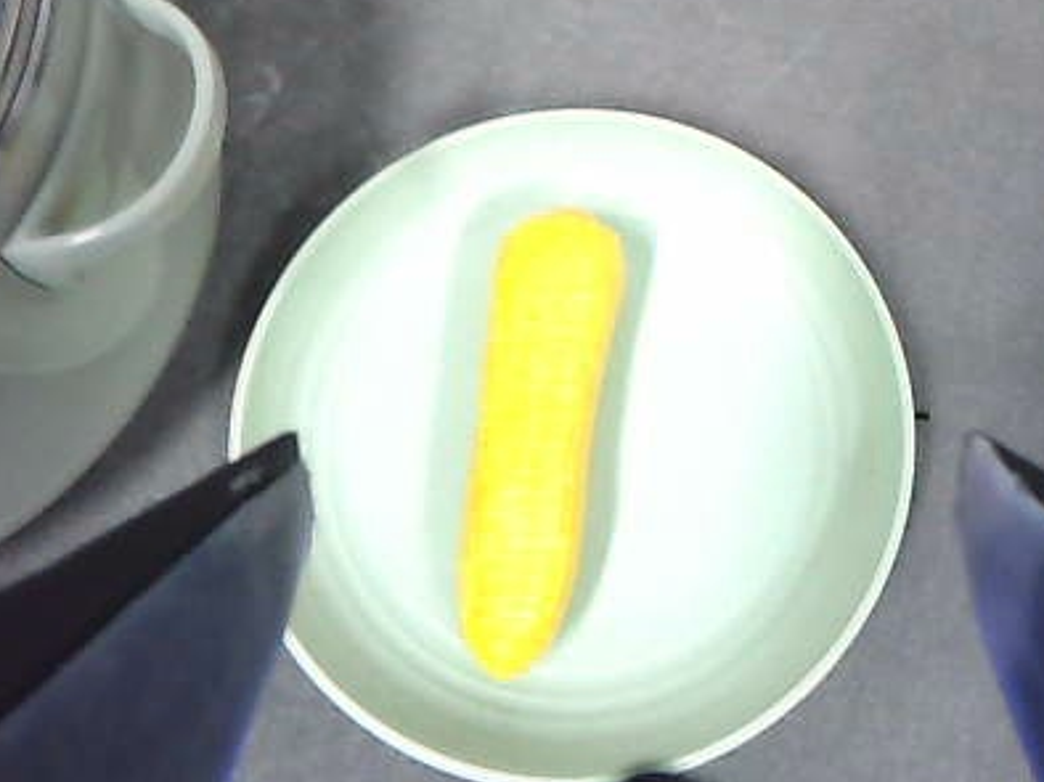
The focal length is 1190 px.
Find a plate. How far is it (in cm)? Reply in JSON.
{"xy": [798, 396], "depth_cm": 37.8}
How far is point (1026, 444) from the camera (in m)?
0.378
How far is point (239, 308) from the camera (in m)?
0.396
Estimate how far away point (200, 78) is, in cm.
28.6
